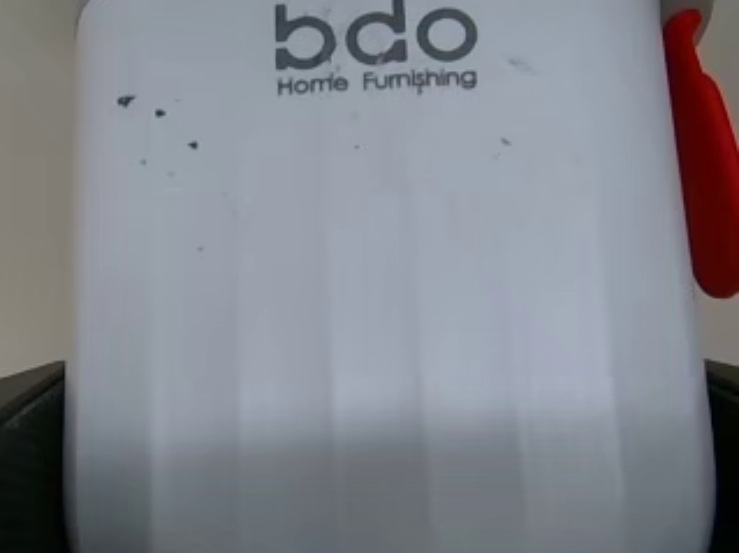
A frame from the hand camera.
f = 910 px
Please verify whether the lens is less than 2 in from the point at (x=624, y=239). no
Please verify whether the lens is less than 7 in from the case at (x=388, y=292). yes
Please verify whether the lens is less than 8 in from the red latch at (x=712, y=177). yes
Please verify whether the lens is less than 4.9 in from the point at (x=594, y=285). yes
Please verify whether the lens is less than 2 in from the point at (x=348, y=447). no
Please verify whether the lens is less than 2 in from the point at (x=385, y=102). no
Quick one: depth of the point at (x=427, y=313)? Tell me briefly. That's 3.2 in.
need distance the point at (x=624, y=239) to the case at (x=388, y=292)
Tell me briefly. About 0.9 in.
